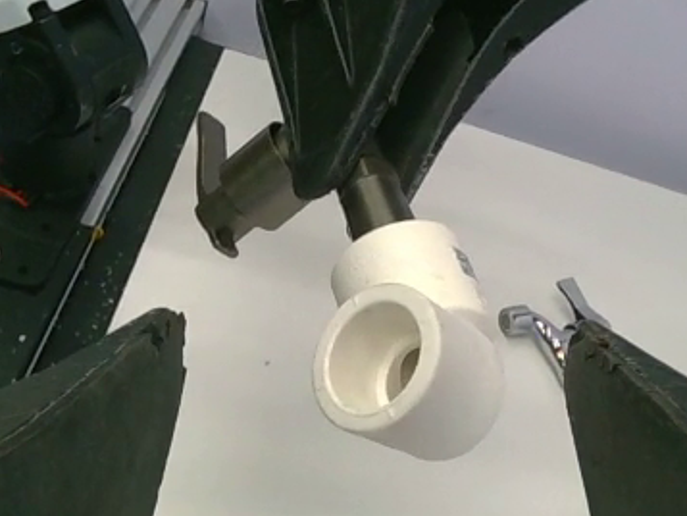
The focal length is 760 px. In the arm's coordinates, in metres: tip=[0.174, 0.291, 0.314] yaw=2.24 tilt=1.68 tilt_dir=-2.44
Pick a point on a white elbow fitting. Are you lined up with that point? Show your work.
White elbow fitting: pixel (447, 378)
Where the gripper would land if lowered straight down: (334, 397)
Error right in the image ~ 0.020 m
Error up in the image ~ -0.003 m
Image right, in the arm's axes = (cos(yaw), sin(yaw)) = (cos(2.24), sin(2.24)) = (-0.620, 0.784)
Image up, in the arm's axes = (-sin(yaw), cos(yaw)) = (-0.784, -0.620)
Move = error right * image right + error up * image up = 0.020 * (-0.620, 0.784) + (-0.003) * (-0.784, -0.620) = (-0.010, 0.018) m
Target = tip + move = (0.174, 0.291) + (-0.010, 0.018) = (0.164, 0.309) m
Length of the move = sqrt((-0.010)**2 + 0.018**2) = 0.021 m
Lined up (within 0.02 m)? 0.021 >= 0.02, so no
